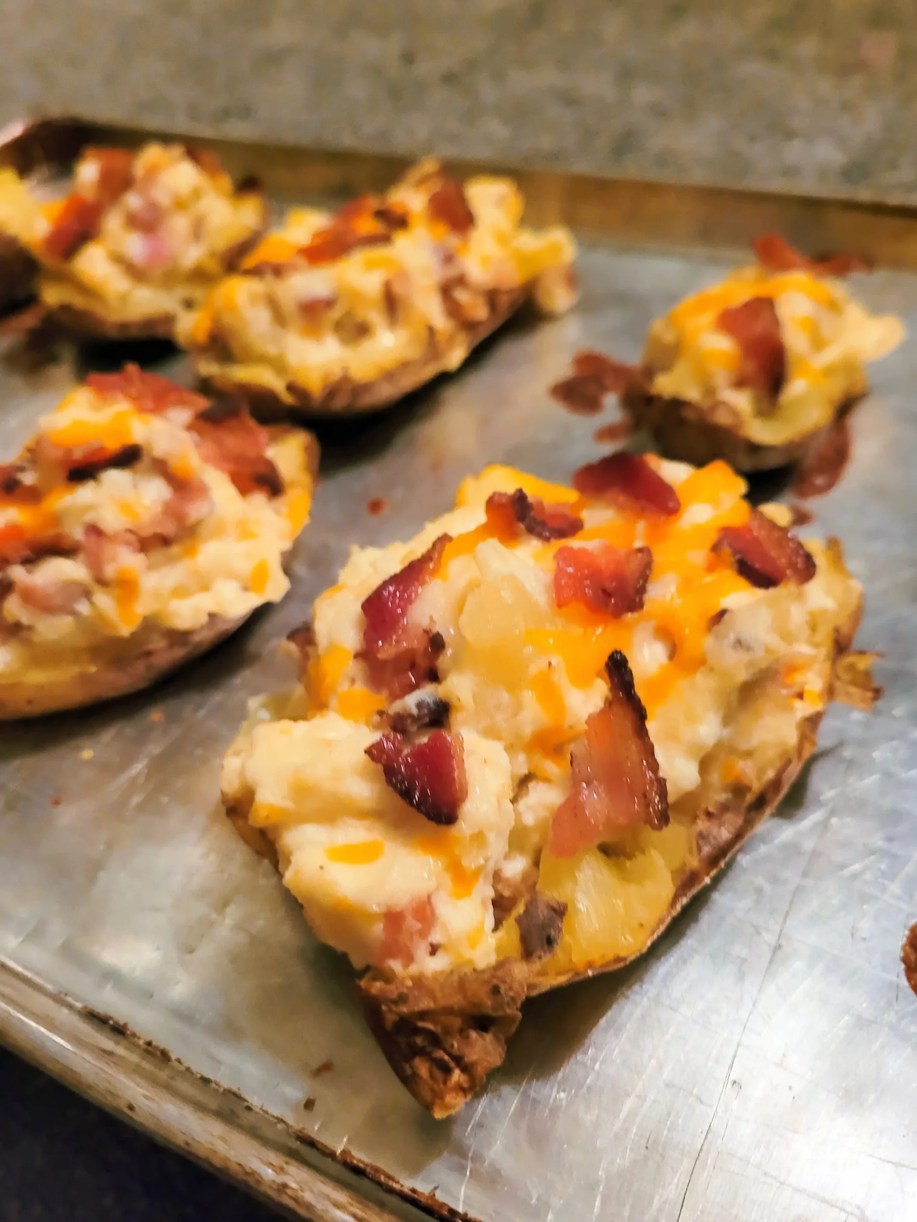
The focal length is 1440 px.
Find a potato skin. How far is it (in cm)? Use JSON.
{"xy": [374, 389], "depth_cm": 31.4}
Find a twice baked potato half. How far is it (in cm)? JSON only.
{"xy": [540, 738], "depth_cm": 21.9}
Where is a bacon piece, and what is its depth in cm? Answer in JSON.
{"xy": [612, 771], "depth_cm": 21.3}
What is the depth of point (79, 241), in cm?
35.0
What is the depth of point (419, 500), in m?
0.310
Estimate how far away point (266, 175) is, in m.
0.402
